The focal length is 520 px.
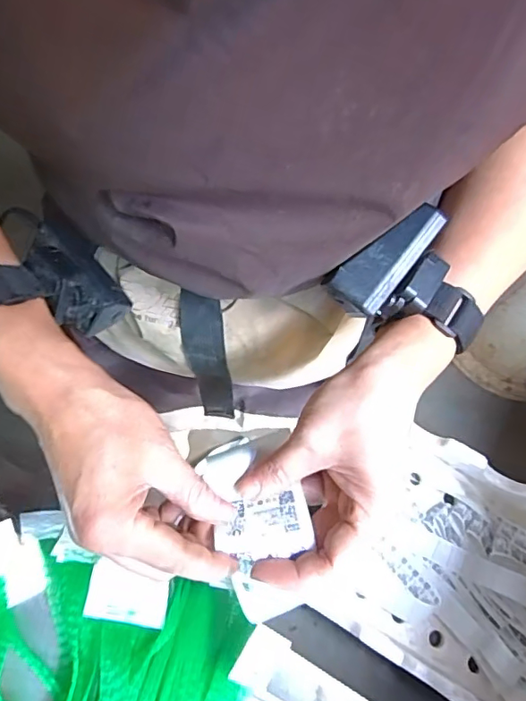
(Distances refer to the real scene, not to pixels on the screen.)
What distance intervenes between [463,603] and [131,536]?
1.13 metres

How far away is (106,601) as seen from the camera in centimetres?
38.6

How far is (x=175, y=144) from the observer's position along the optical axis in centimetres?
21.8

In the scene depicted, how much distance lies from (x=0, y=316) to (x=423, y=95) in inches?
8.60

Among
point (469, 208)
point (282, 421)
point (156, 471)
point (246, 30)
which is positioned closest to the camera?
point (246, 30)

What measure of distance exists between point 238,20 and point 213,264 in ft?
0.41

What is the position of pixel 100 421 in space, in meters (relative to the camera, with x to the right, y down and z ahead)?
(-0.078, 0.033, 0.251)

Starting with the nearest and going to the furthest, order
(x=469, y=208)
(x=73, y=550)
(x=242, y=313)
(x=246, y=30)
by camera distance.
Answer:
(x=246, y=30) < (x=469, y=208) < (x=242, y=313) < (x=73, y=550)

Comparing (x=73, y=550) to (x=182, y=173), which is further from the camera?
(x=73, y=550)

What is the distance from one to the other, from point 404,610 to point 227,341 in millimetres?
994

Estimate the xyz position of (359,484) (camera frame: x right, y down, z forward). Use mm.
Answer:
(48, 67, 270)

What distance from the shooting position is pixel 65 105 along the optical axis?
0.684 feet

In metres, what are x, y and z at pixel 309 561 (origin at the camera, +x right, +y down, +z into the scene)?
(0.023, 0.106, 0.272)

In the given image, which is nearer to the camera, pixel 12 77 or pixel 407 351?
pixel 12 77

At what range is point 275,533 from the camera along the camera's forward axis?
0.937 feet

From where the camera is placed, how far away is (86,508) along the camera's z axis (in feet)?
0.79

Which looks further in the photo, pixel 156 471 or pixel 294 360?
pixel 294 360

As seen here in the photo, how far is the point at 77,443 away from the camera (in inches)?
9.72

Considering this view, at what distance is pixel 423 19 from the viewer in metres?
0.18

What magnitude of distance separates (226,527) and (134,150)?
19.8cm

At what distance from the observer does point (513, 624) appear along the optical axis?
1.13 meters

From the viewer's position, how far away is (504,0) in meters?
0.18

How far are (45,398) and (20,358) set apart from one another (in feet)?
0.08
